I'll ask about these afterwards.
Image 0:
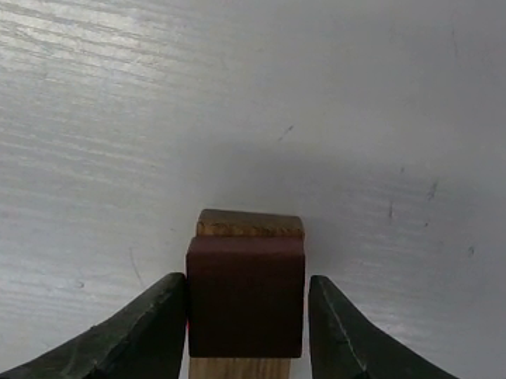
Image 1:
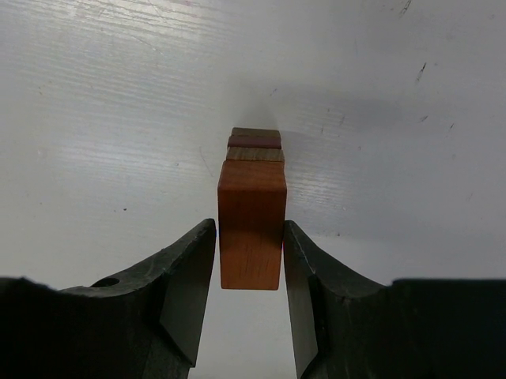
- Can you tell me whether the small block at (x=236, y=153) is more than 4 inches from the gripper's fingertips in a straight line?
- no
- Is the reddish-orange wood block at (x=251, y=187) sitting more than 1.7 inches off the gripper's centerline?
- no
